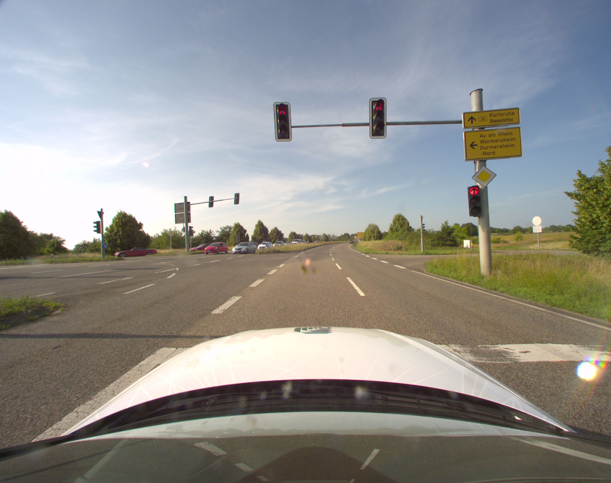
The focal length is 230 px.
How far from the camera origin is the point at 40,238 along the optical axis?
4746 centimetres

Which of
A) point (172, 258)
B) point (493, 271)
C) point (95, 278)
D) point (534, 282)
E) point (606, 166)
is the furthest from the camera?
point (172, 258)

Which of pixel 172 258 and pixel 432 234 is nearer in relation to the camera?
pixel 172 258

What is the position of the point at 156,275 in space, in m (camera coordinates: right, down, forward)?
(-7.23, 1.64, 10.78)

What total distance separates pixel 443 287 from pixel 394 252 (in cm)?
1960

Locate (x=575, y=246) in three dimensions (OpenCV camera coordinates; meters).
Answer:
(14.11, 0.34, 12.14)

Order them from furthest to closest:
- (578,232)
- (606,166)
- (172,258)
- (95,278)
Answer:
1. (172,258)
2. (578,232)
3. (606,166)
4. (95,278)

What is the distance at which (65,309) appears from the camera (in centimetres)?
529

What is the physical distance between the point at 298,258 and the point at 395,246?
1594cm

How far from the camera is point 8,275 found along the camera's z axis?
1203cm

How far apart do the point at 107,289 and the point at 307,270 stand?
25.7 ft

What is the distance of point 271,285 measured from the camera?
7936 millimetres

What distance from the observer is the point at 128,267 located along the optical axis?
588 inches

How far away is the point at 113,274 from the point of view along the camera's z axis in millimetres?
11120

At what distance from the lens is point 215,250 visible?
28.7 metres

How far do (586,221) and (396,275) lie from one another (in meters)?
10.2

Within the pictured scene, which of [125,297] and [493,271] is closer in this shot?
[125,297]

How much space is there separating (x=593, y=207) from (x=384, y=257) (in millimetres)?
11794

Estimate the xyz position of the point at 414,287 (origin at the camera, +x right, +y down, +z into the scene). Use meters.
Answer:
(3.42, 1.51, 7.43)

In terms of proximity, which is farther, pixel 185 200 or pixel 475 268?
pixel 185 200

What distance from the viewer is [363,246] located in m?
39.9

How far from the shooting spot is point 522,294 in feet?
19.6

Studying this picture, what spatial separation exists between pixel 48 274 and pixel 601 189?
2754 cm
